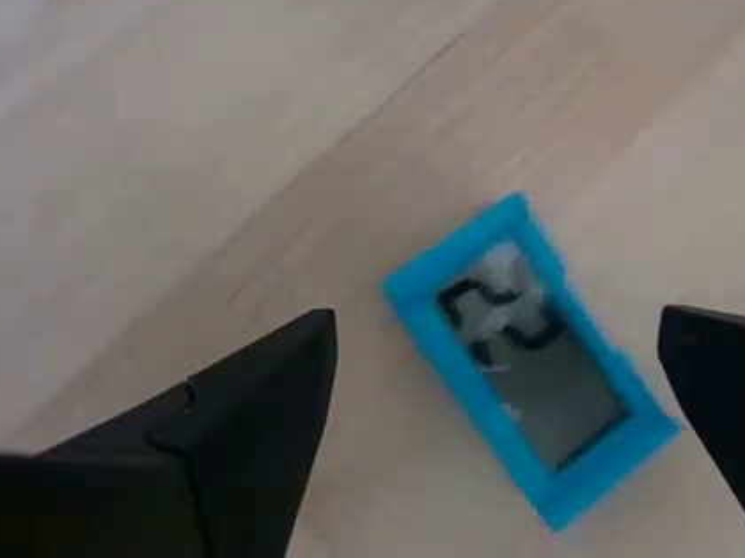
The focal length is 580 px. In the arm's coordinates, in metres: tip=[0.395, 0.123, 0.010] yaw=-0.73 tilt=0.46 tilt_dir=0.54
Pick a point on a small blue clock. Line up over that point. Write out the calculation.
Small blue clock: pixel (563, 408)
Where the gripper would land: (496, 330)
Error right in the image ≈ 0.015 m
Error up in the image ≈ -0.016 m
Image right, in the arm's axes = (cos(yaw), sin(yaw)) = (cos(-0.73), sin(-0.73)) = (0.745, -0.667)
Image up, in the arm's axes = (-sin(yaw), cos(yaw)) = (0.667, 0.745)
Move = error right · image right + error up · image up = 0.015 · (0.745, -0.667) + (-0.016) · (0.667, 0.745) = (0.001, -0.022) m
Target = tip + move = (0.395, 0.123) + (0.001, -0.022) = (0.396, 0.101) m
Distance to move = √(0.001² + (-0.022)²) = 0.022 m
Lined up to begin with (within 0.02 m)? 0.022 ≥ 0.02, so no
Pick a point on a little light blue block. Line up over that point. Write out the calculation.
Little light blue block: pixel (566, 484)
Where the gripper would land: (496, 330)
Error right in the image ≈ 0.015 m
Error up in the image ≈ -0.032 m
Image right, in the arm's axes = (cos(yaw), sin(yaw)) = (cos(-0.73), sin(-0.73)) = (0.745, -0.667)
Image up, in the arm's axes = (-sin(yaw), cos(yaw)) = (0.667, 0.745)
Move = error right · image right + error up · image up = 0.015 · (0.745, -0.667) + (-0.032) · (0.667, 0.745) = (-0.010, -0.034) m
Target = tip + move = (0.395, 0.123) + (-0.010, -0.034) = (0.385, 0.089) m
Distance to move = √((-0.010)² + (-0.034)²) = 0.035 m
Lined up to begin with (within 0.02 m)? 0.035 ≥ 0.02, so no
